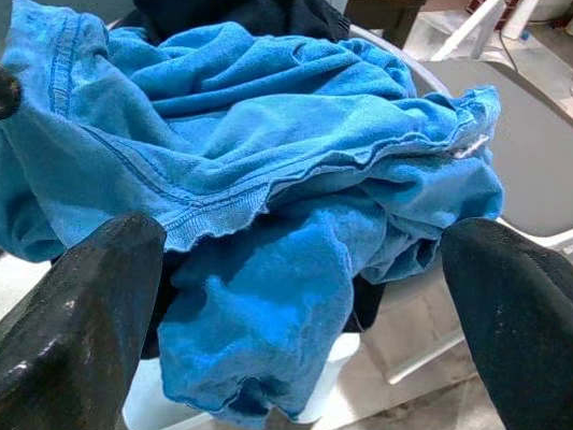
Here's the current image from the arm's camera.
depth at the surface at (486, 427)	812mm
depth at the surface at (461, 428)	802mm
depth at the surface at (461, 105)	213mm
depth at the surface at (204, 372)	160mm
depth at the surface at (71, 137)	160mm
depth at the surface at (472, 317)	91mm
